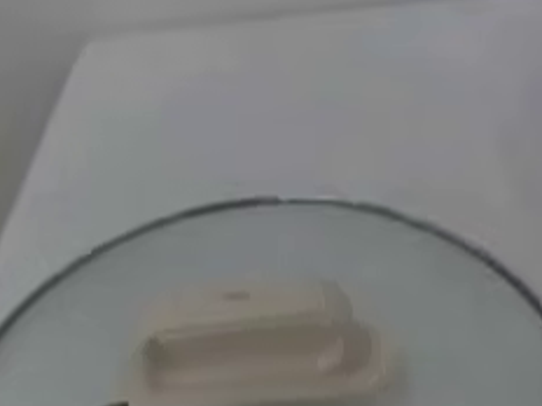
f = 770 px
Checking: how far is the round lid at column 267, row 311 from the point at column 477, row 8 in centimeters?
About 41.4 cm.
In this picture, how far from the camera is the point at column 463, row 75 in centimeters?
About 54.4 cm.
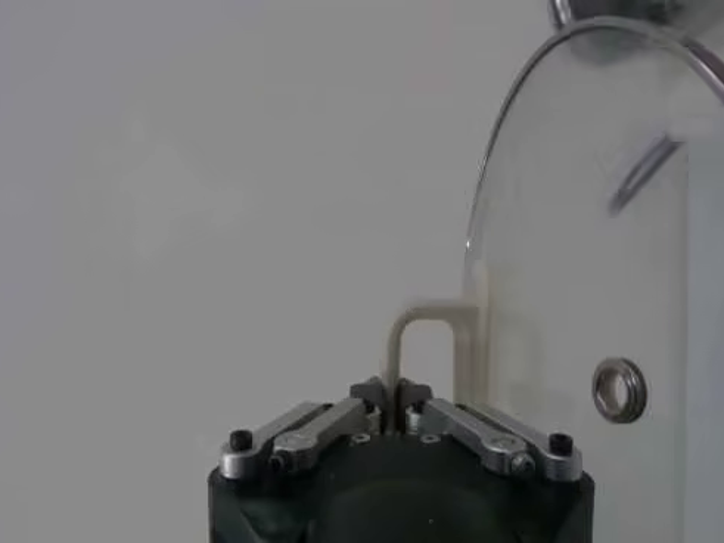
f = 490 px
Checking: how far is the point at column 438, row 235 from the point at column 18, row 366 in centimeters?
About 49.8 cm.
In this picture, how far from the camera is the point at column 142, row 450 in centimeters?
About 54.4 cm.
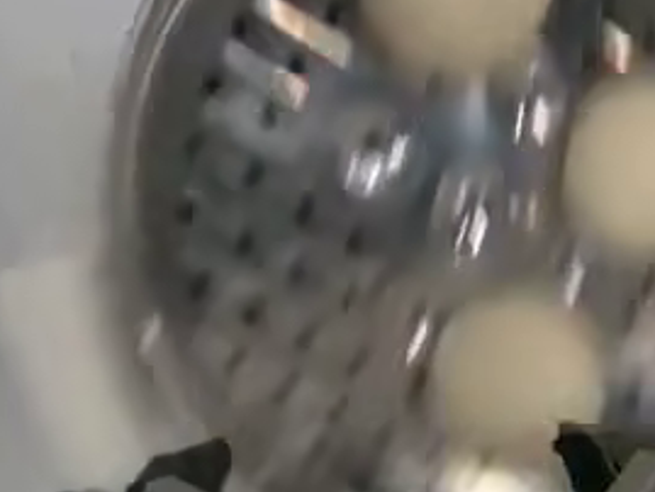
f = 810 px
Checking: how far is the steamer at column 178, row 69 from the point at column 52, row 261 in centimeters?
About 19.0 cm.
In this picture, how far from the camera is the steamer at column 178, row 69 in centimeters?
About 30.3 cm.
